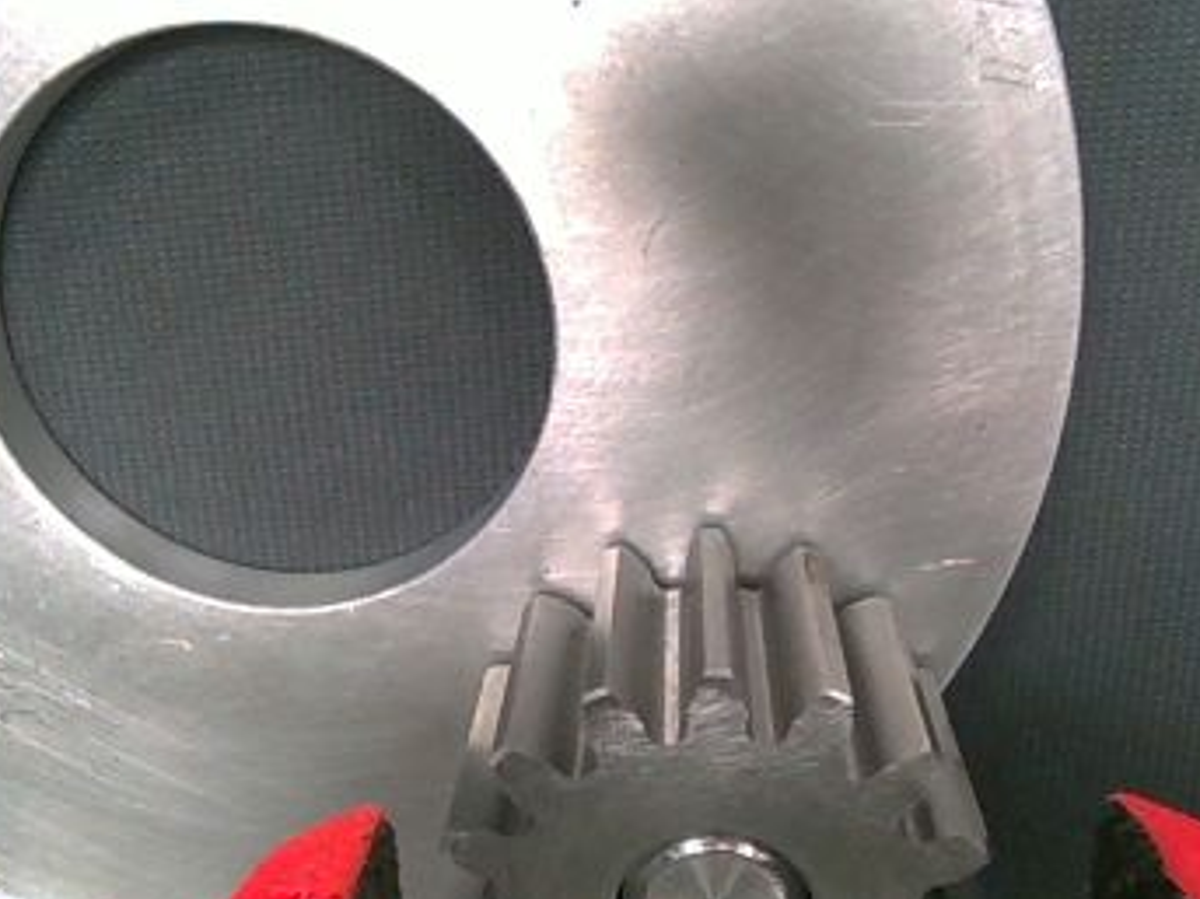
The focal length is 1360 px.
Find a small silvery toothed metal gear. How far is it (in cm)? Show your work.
Position in the image: (718, 834)
Edge pixels: (453, 822), (981, 822)
Apparent size = 981 - 453 = 528 px
Real size ≈ 3.8 cm
Distance = focal length × real size / apparent size = 1360 × 3.8 / 528 = 9.8 cm
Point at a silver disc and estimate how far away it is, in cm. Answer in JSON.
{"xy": [750, 61], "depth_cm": 10.4}
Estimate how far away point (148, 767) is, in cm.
13.0
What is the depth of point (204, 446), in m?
0.124
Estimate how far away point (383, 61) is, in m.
0.105
